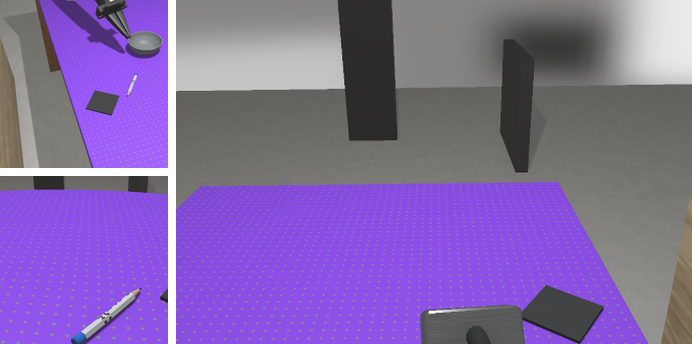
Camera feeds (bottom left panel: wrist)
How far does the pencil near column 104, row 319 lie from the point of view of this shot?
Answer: roughly 274 millimeters
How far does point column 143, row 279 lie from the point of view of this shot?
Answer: roughly 356 millimeters
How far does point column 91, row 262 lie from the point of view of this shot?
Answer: roughly 389 millimeters
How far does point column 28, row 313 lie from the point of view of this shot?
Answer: roughly 291 millimeters
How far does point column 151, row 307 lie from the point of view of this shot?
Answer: roughly 307 millimeters
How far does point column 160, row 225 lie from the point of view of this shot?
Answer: roughly 516 millimeters
